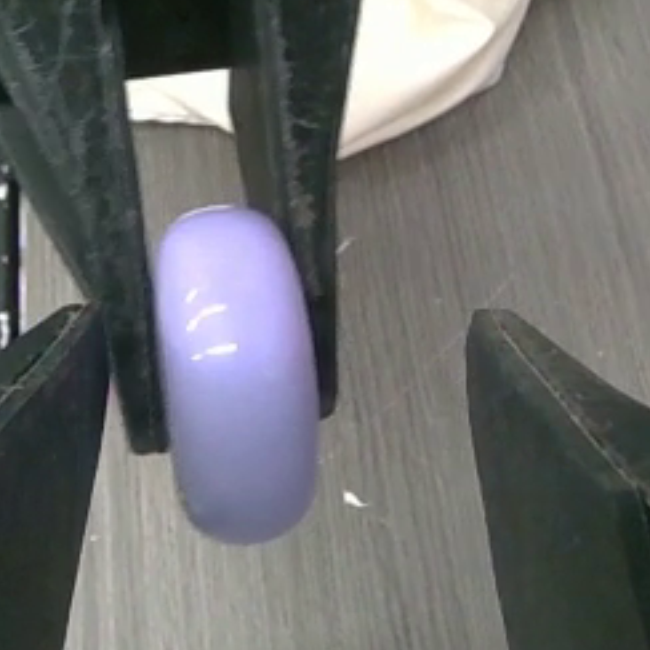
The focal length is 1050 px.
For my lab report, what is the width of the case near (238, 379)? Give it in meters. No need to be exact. 0.02 meters.
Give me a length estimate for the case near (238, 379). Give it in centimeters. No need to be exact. 5 centimeters.
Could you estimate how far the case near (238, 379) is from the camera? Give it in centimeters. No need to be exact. 14 centimeters.
